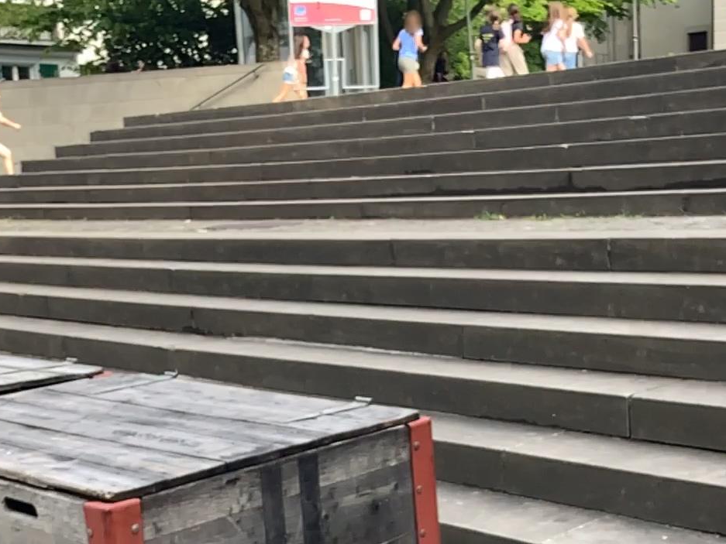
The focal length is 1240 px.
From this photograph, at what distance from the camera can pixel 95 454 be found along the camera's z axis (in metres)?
2.48

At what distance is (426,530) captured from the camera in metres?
2.69

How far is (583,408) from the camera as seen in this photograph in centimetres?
425

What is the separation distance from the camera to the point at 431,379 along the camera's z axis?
483 cm

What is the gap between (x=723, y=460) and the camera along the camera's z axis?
3690mm

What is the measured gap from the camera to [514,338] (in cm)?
495

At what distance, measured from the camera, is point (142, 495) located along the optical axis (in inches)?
89.5
